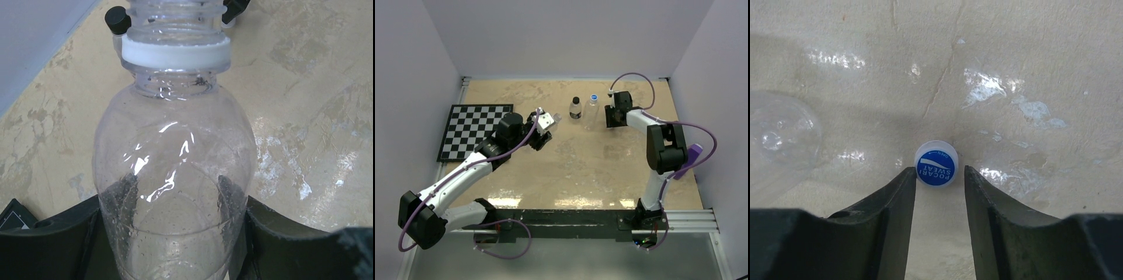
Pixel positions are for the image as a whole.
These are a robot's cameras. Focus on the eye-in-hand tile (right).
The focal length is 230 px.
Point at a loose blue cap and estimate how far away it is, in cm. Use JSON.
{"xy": [936, 168], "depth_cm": 14.5}
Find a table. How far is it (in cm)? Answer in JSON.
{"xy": [1029, 70], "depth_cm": 14.8}
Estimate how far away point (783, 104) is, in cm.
15.3
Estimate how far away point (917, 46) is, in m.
0.144
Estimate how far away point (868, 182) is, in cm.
16.8
